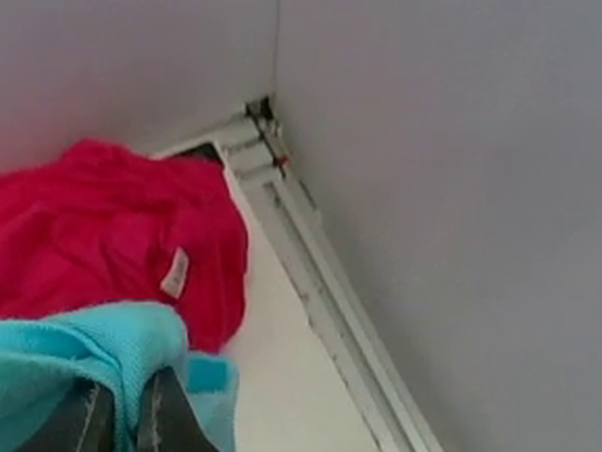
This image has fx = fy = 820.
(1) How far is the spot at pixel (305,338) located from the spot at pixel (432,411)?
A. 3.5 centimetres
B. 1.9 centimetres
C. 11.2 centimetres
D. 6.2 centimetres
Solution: C
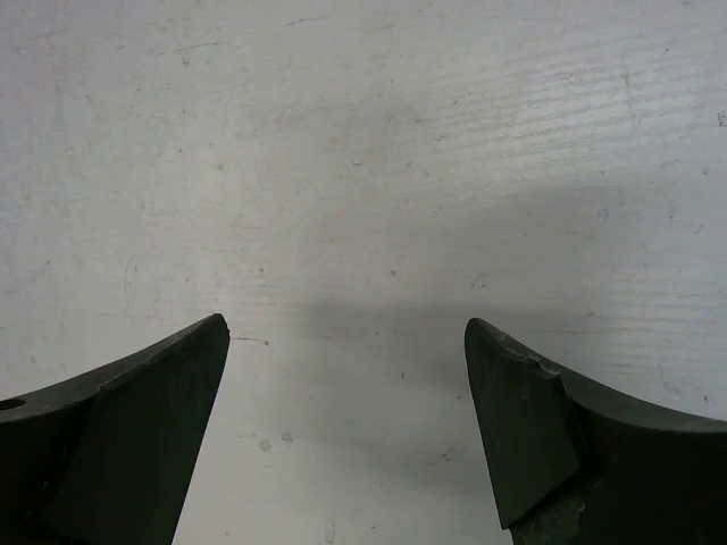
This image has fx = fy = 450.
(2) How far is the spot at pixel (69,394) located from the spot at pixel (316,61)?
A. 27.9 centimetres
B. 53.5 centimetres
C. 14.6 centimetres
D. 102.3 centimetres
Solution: C
